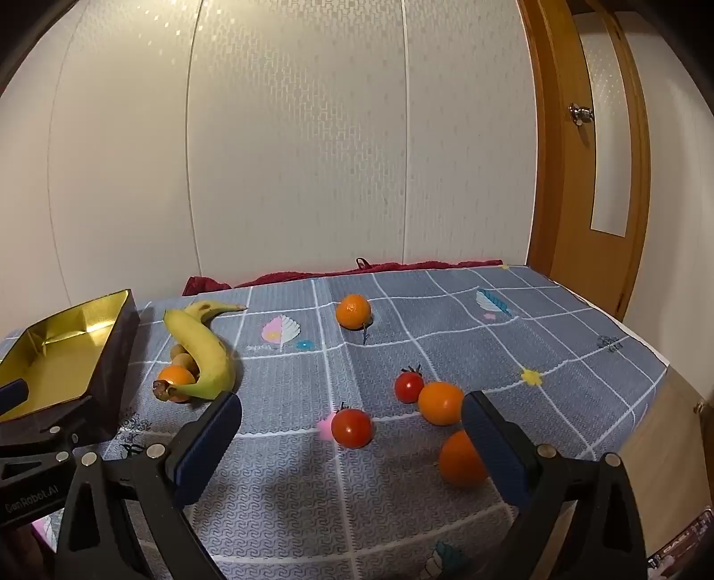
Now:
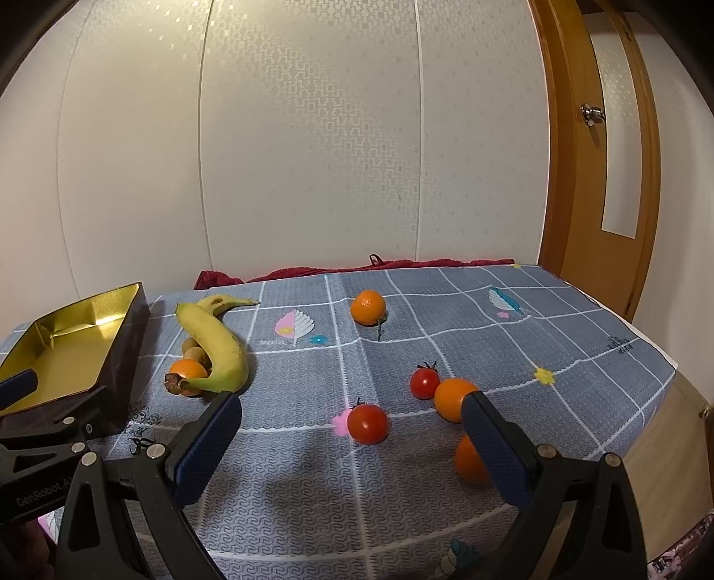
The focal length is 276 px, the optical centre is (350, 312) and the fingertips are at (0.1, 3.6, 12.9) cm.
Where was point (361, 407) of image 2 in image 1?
[345, 411]
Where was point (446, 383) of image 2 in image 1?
[430, 386]
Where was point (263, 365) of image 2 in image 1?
[250, 370]
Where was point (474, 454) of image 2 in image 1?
[464, 456]
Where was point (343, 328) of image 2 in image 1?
[329, 333]
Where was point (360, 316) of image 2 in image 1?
[346, 321]
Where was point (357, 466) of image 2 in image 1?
[342, 469]
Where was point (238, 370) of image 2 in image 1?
[225, 376]
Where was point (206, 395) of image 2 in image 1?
[194, 401]
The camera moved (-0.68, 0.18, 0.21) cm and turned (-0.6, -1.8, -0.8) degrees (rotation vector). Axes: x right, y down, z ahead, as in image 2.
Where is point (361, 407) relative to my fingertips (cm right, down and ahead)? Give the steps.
Match in image 1: (345, 411)
Lens distortion: small
Corrected for the turn = (345, 411) rotated by (0.6, 1.8, 0.8) degrees = (352, 408)
Shift in x = 352 - 361 = -9 px, too small to triangulate
Depth ~ 19.2 cm
Right of the camera ~ 0.8 cm
Down from the camera ~ 6.9 cm
From the fingertips = (right, down, depth) - fingertips = (0.8, 6.9, 19.2) - (0.1, 3.6, 12.9) = (0.7, 3.3, 6.3) cm
Would the fingertips close on that exact spot? no
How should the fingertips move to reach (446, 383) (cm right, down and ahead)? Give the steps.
Match in image 1: (430, 386)
Lens distortion: small
Corrected for the turn = (430, 386) rotated by (0.6, 1.8, 0.8) degrees = (438, 385)
Shift in x = 438 - 446 = -8 px, too small to triangulate
Depth ~ 20.6 cm
Right of the camera ~ 7.7 cm
Down from the camera ~ 5.7 cm
From the fingertips = (right, down, depth) - fingertips = (7.7, 5.7, 20.6) - (0.1, 3.6, 12.9) = (7.6, 2.1, 7.7) cm
Would the fingertips close on that exact spot? no
